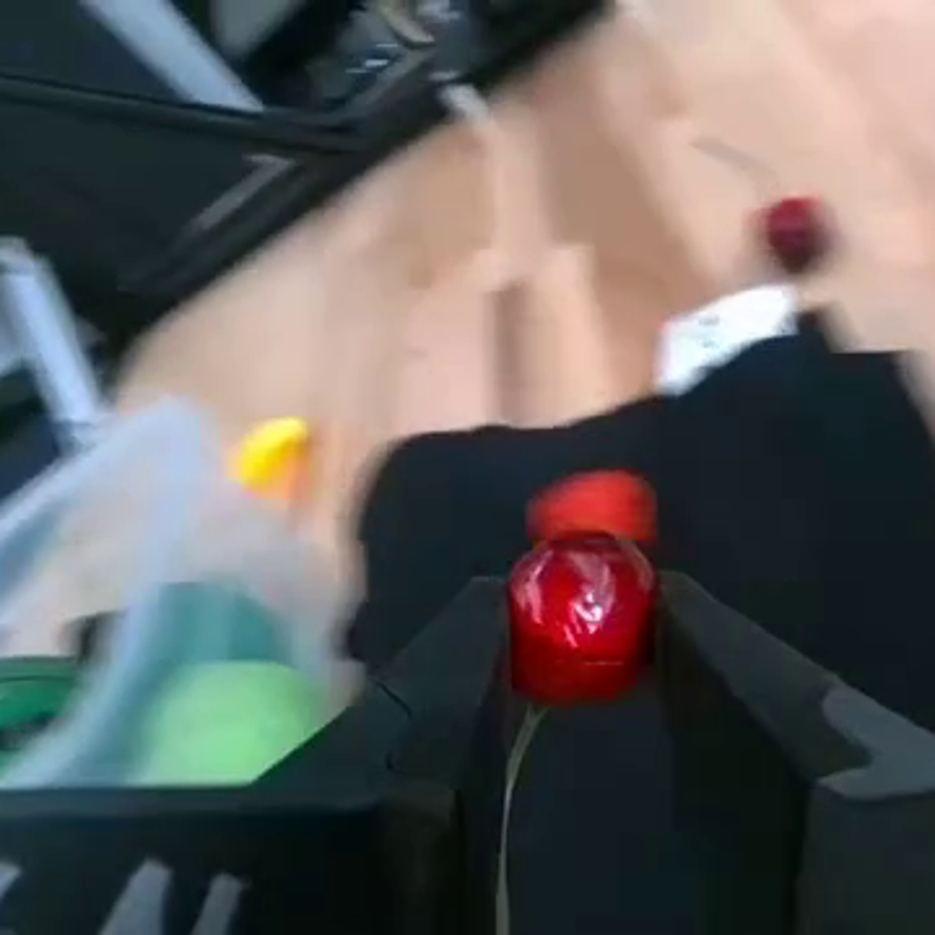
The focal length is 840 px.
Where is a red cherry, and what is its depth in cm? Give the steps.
Location: (580, 583)
Edges: (578, 537), (586, 700)
Apparent size = sqrt((586 - 578)^2 + (700 - 537)^2) = 163 px
Physical size: about 1.9 cm
Depth = focal length * physical size / apparent size = 840 * 1.9 / 163 = 9.8 cm
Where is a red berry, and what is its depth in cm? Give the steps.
Location: (793, 219)
Edges: (786, 198), (804, 271)
Apparent size = sqrt((804 - 786)^2 + (271 - 198)^2) = 75 px
Physical size: about 2.2 cm
Depth = focal length * physical size / apparent size = 840 * 2.2 / 75 = 24.6 cm
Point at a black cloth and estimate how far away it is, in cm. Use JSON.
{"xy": [788, 458], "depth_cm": 20.0}
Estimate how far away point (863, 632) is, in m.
0.164
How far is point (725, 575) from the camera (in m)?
0.189
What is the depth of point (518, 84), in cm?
48.8
